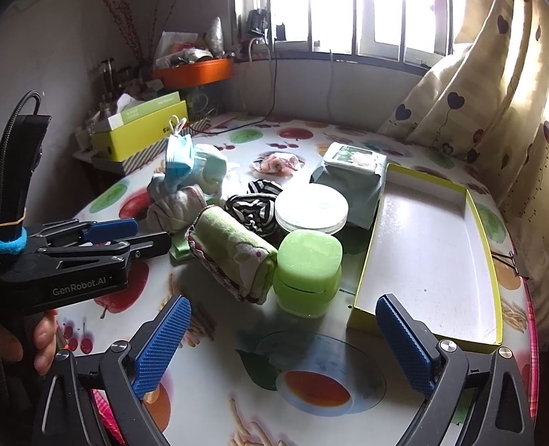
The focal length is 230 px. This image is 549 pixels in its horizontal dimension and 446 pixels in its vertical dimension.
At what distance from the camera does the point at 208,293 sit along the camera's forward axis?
21.5 centimetres

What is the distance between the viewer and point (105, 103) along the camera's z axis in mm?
702

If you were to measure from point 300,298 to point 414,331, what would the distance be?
0.348 feet

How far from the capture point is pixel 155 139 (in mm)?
570

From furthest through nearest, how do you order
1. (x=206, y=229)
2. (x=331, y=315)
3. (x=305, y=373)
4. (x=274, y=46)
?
(x=274, y=46) > (x=206, y=229) > (x=331, y=315) > (x=305, y=373)

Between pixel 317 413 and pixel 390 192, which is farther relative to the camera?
pixel 390 192

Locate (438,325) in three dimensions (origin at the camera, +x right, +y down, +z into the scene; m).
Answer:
(0.154, 0.096, 0.163)

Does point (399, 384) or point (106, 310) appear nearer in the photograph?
point (399, 384)

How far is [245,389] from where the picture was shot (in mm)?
143

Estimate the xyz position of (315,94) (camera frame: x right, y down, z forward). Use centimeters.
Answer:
(12.5, -40.4, 64.3)

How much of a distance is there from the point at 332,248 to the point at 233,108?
2.589 feet

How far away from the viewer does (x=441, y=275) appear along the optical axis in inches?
8.11

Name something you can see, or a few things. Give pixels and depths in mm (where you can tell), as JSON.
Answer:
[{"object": "blue face mask", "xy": [178, 159], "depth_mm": 245}, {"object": "green box", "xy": [307, 269], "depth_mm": 160}, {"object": "empty yellow-rimmed tray", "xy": [426, 253], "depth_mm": 232}, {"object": "clear round lidded tub", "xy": [312, 208]}, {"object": "pink scrap", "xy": [278, 162], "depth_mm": 375}, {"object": "curtain", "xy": [502, 87]}]

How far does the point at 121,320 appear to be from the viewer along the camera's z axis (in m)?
0.186

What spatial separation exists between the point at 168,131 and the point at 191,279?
547mm

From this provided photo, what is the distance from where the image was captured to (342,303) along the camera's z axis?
20.1cm

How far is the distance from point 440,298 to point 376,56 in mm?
660

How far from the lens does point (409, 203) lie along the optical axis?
31.0cm
